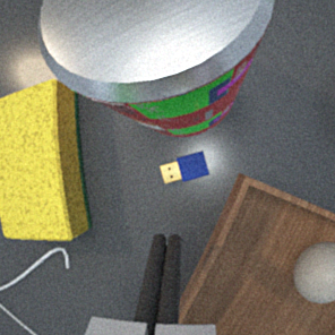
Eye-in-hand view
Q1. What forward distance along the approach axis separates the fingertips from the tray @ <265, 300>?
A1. about 2.0 centimeters

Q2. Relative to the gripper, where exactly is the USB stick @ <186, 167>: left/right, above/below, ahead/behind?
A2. 0.9 centimeters to the right / 2.9 centimeters up / 4.3 centimeters forward

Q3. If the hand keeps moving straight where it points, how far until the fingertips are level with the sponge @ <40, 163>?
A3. about 2.8 centimeters

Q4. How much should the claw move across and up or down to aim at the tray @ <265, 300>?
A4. 6.9 centimeters to the right / 7.1 centimeters down

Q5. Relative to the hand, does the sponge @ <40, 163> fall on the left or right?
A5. left

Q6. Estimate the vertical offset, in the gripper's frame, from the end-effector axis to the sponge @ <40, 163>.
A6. 3.6 centimeters up

